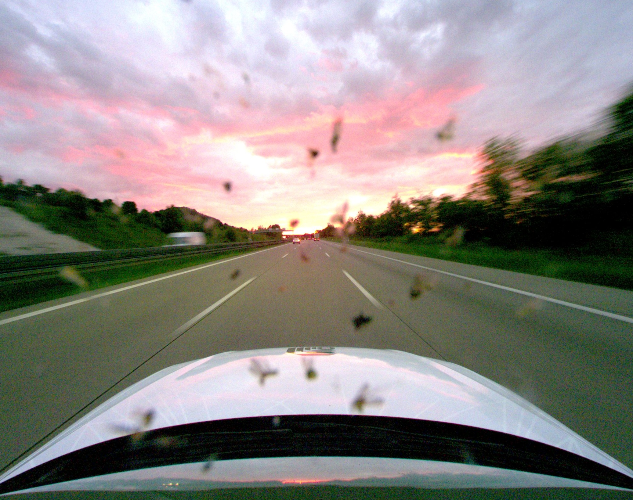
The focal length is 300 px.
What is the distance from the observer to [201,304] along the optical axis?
6.90 m

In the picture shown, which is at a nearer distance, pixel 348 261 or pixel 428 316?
pixel 428 316

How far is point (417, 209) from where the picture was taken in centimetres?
4882

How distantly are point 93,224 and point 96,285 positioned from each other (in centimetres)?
5816

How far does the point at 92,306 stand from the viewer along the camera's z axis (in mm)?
6828

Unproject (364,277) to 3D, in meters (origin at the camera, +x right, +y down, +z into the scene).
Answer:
(1.79, 1.01, 11.24)

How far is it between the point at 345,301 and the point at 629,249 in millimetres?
13895

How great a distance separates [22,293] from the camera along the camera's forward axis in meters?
7.54

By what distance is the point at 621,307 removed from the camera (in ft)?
20.8

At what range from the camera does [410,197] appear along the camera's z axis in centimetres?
4770

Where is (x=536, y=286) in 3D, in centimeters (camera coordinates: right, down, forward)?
(632, 102, 883)

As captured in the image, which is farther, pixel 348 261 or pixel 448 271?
pixel 348 261

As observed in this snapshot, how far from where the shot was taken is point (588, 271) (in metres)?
10.1

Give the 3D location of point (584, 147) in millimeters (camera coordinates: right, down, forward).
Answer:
(17908, -6770, 20105)

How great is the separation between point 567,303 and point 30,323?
35.7ft

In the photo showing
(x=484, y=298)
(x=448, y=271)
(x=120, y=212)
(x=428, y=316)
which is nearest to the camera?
(x=428, y=316)

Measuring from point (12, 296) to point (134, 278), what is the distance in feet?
13.6

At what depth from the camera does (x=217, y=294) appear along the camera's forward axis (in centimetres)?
820

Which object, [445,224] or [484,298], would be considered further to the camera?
[445,224]

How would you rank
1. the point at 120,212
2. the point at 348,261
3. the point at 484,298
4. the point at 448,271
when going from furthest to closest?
1. the point at 120,212
2. the point at 348,261
3. the point at 448,271
4. the point at 484,298

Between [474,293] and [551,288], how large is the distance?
245cm

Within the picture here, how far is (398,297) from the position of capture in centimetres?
764

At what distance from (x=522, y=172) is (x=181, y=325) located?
2619 centimetres
